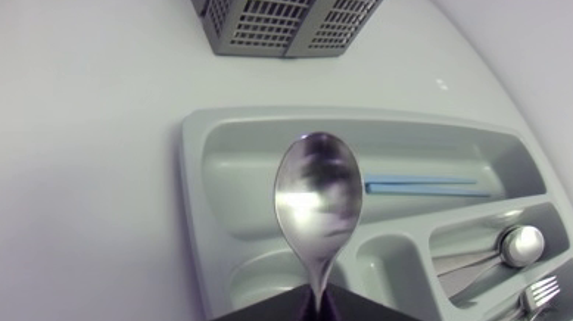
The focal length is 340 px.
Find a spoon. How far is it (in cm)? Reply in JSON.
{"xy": [317, 184], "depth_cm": 10.2}
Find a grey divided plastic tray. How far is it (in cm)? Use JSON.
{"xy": [416, 227], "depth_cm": 19.4}
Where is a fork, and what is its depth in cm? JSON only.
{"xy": [536, 295], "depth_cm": 27.6}
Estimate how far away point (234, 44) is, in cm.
24.9
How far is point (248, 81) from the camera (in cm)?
25.3
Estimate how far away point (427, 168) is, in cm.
30.3
